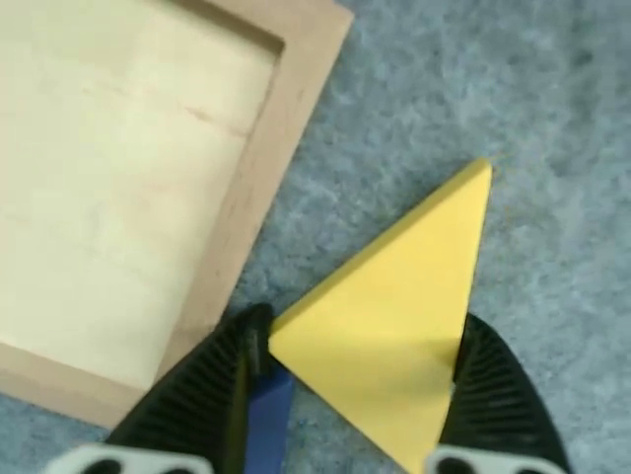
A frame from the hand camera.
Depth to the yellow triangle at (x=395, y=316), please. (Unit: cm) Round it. Depth: 10 centimetres.
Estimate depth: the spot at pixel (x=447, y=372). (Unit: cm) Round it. Roughly 11 centimetres from the viewpoint.
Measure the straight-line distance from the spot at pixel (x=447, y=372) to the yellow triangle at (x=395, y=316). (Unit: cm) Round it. 2 centimetres
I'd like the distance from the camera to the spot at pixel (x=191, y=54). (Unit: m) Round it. It's about 0.09 metres away.
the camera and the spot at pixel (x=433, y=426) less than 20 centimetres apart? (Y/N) Y.
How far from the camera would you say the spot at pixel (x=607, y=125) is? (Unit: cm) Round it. Its depth is about 9 centimetres.
